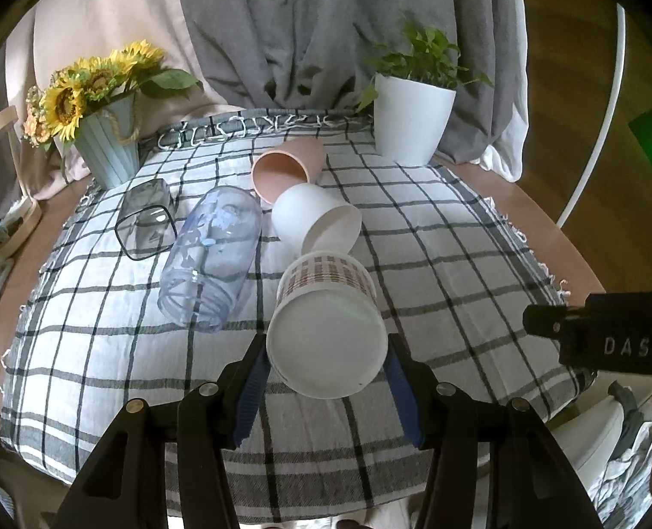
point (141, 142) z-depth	0.42 meters.
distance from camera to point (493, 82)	0.32 meters.
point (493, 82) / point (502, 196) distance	0.22 meters.
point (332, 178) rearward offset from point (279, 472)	0.24 meters.
